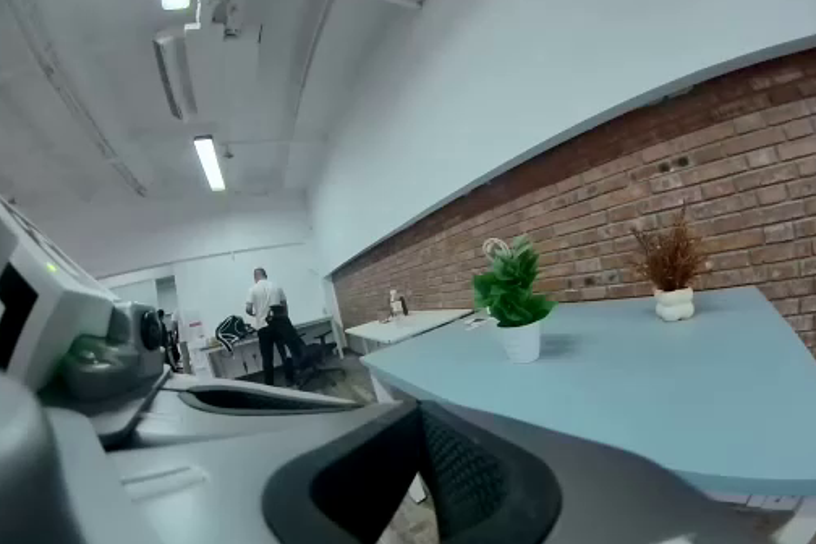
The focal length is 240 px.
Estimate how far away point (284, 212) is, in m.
3.770
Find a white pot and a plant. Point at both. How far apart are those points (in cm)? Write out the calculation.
White pot: pixel (522, 340), depth: about 52.0 cm
Plant: pixel (504, 289), depth: about 50.7 cm
Difference across the image: about 12.9 cm
Depth difference = 52.0 - 50.7 = 1.3 cm
Straight-line distance = sqrt(difference across the image^2 + depth difference^2) = sqrt(12.9^2 + 1.3^2) = 13.0 cm
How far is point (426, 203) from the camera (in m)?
1.439
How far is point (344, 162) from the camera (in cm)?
237.7
